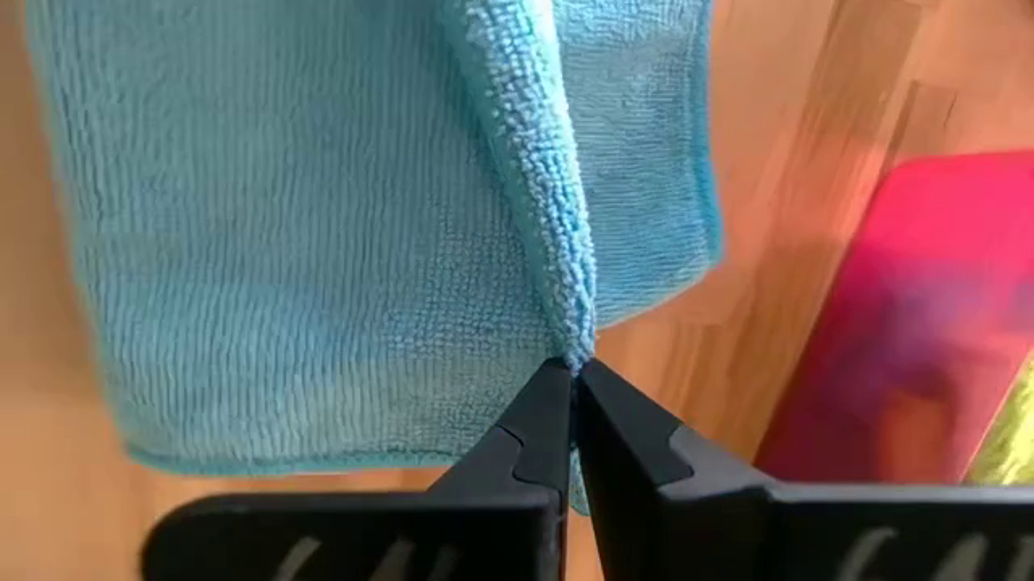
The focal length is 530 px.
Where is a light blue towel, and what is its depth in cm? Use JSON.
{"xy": [349, 162], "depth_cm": 12.7}
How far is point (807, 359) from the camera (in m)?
0.207
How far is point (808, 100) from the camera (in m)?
0.173
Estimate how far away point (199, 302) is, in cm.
12.6
